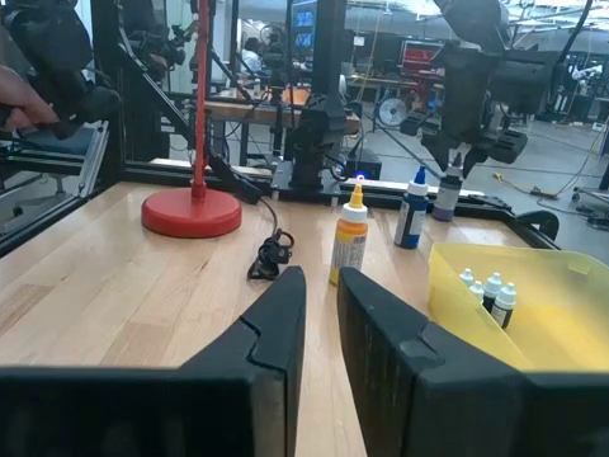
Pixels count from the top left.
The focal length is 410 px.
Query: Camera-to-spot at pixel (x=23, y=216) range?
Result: 57.0 cm
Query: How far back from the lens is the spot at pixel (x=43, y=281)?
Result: 43.1 cm
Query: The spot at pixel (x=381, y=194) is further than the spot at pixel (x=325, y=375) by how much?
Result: 44.6 cm
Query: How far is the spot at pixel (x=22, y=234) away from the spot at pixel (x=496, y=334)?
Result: 55.9 cm
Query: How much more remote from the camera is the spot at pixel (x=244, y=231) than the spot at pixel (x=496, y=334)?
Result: 27.3 cm
